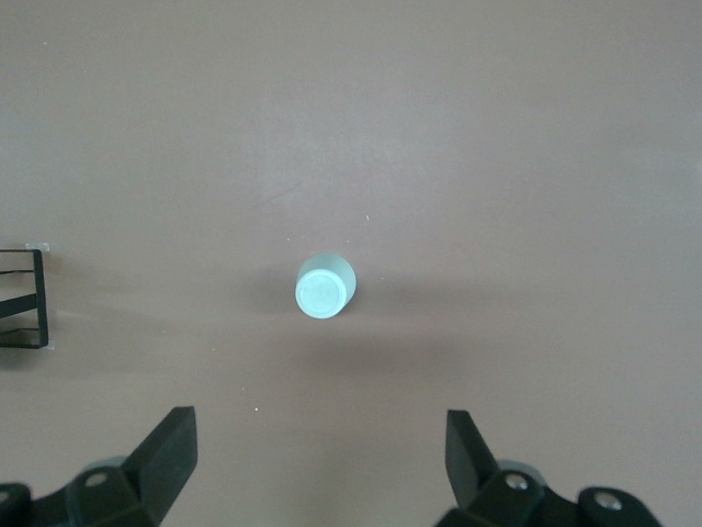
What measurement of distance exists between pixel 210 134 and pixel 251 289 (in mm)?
203

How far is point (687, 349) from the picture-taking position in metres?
0.56

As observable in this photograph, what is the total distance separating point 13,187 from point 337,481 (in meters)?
0.58

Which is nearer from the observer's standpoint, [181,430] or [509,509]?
[509,509]

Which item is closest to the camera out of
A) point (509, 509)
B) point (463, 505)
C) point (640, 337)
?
point (509, 509)

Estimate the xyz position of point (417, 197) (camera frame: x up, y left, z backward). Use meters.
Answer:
(0.086, -0.081, -0.538)

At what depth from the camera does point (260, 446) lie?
0.58 meters

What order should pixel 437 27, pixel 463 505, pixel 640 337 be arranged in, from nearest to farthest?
pixel 463 505, pixel 437 27, pixel 640 337

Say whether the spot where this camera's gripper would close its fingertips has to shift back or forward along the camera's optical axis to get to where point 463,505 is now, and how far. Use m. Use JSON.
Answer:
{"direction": "back", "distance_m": 0.037}

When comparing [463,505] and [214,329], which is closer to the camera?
[463,505]

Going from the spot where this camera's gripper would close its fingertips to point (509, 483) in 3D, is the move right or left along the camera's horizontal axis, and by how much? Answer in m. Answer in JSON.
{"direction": "right", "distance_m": 0.049}

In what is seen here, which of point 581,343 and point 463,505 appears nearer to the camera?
point 463,505

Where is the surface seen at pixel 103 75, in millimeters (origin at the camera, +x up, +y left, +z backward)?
(237, 312, -524)

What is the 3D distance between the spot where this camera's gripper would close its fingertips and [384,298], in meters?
0.40

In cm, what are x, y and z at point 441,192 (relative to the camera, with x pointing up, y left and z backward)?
(9.2, -11.1, -53.7)

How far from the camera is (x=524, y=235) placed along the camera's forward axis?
1.781 ft

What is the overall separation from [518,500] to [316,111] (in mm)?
501

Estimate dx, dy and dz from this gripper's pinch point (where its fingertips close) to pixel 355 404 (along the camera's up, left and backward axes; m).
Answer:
(-0.129, -0.014, -0.412)

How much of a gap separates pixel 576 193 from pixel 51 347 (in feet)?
2.37

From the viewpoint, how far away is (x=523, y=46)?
513 millimetres

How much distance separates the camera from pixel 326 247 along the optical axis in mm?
549

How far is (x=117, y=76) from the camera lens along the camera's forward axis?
1.719ft

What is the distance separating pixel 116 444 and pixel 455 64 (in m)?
0.68

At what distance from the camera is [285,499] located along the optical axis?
59.5 cm

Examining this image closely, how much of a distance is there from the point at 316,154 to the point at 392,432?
1.259 ft

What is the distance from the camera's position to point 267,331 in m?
0.56

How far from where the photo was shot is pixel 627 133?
52.4 cm
